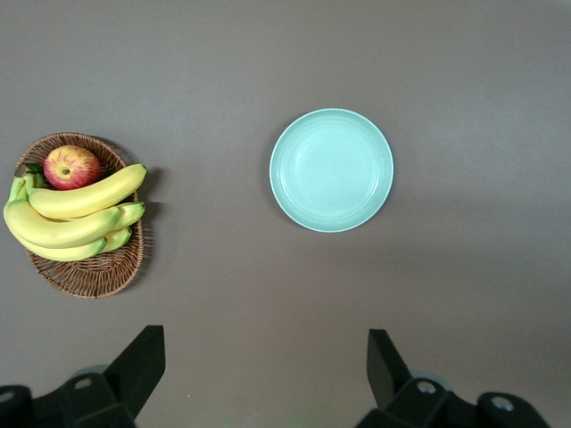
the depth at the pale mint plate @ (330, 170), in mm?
576 mm
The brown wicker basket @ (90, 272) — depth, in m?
0.609 m
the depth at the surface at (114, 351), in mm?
649 mm
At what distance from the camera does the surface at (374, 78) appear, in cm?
55.4 cm
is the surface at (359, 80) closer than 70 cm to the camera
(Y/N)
Y
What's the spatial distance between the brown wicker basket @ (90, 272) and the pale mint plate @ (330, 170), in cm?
45.7 cm
